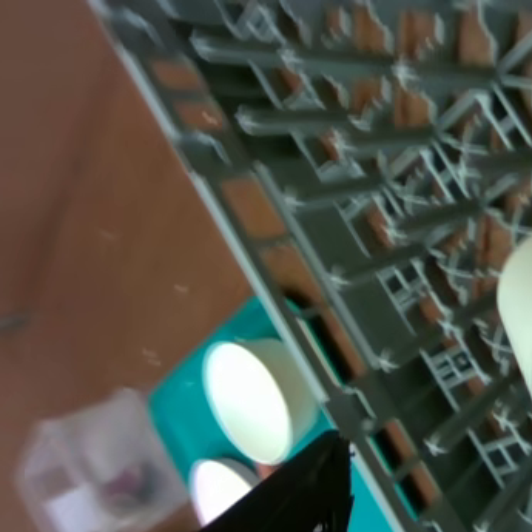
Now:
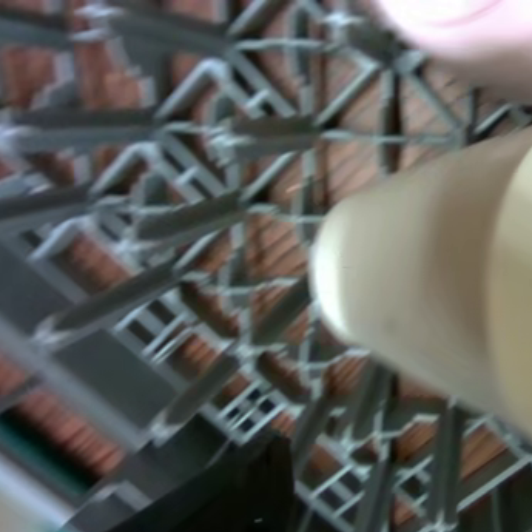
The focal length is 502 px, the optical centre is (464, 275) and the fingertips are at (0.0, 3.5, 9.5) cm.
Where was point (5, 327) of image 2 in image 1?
[318, 261]
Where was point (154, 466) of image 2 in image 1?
[381, 384]
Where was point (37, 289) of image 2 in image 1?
[343, 240]
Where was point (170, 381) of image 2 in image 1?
[406, 327]
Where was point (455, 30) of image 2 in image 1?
out of view
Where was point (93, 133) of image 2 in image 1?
[395, 145]
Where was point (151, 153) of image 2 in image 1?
[428, 157]
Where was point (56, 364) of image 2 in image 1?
[340, 298]
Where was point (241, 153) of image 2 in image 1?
[477, 179]
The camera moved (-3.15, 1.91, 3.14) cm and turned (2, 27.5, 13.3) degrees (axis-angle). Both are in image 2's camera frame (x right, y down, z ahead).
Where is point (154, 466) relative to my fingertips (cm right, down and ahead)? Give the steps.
Same point in image 1: (381, 384)
Lens distortion: small, but the point shifts too little to triangulate reliably
Depth by eye: about 23.8 cm
Right of the camera: about -14.9 cm
Down from the camera: about 9.2 cm
From the fingertips = (right, down, depth) - fingertips = (-14.9, 9.2, 23.8) - (0.0, 3.5, 9.5) = (-14.9, 5.7, 14.3) cm
Between the fingers? no
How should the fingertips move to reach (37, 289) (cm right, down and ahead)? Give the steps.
Same point in image 1: (343, 240)
Lens distortion: small
With the camera's turn undone = (343, 240) rotated by (-2, -27.5, -13.3) degrees = (25, 321)
Disparity in y = 321 - 289 = 32 px
Pixels from centre = 321 - 275 = 46 px
Depth = (focal length * move down - pixels from centre * move ahead) / disparity = (502 * 1.91 - 46 * 3.14) / 32 = (958.82 - 144.44) / 32 = 814.38 / 32 = 25.4 cm
Right of the camera: about -21.9 cm
Down from the camera: about 0.7 cm
From the fingertips = (right, down, depth) - fingertips = (-21.9, 0.7, 25.4) - (0.0, 3.5, 9.5) = (-21.9, -2.8, 15.9) cm
Between the fingers? no
